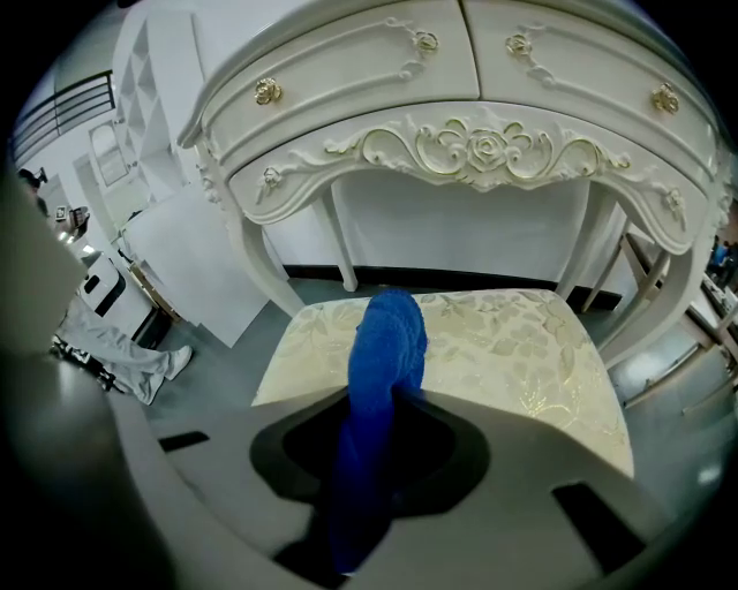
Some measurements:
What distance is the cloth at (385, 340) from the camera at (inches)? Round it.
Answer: 4 inches or so.
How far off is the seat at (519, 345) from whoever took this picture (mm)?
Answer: The camera is 114 millimetres from the seat at (519, 345).
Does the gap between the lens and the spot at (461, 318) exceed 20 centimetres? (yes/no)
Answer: No
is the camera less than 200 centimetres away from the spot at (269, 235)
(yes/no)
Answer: Yes
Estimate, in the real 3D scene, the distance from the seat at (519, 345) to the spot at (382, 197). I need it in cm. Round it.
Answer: Roughly 62 centimetres in a straight line.
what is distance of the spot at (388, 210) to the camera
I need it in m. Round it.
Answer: 0.60 metres from the camera.
